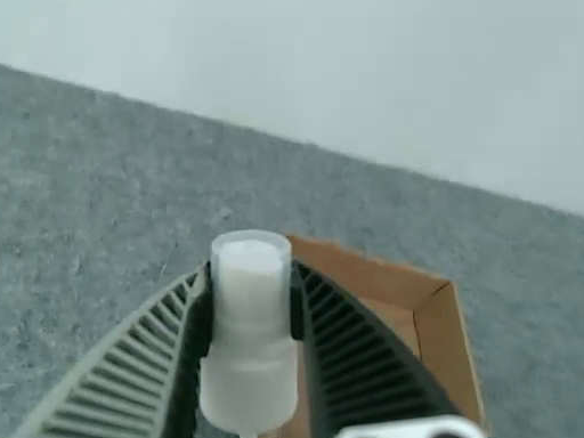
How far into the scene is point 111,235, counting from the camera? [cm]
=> The camera is 37.9 centimetres from point 111,235.
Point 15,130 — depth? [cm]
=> It's 40.7 centimetres away.
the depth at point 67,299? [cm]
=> Its depth is about 33.5 centimetres.
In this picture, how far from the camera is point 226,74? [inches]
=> Close to 18.6 inches.
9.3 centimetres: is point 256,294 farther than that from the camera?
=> yes
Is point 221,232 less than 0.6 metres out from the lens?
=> yes
